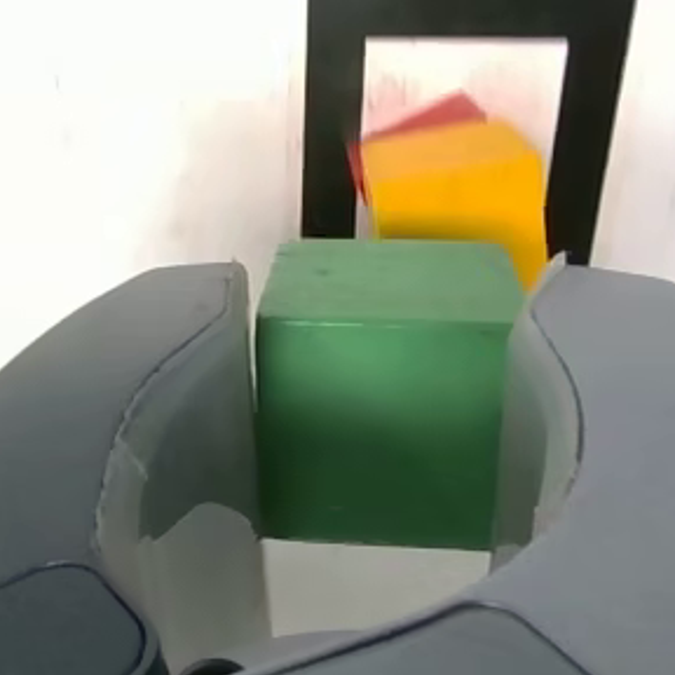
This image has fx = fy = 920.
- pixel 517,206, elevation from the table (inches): 3.2
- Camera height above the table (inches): 11.5
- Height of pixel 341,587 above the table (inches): 0.0
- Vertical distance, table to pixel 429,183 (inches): 3.2
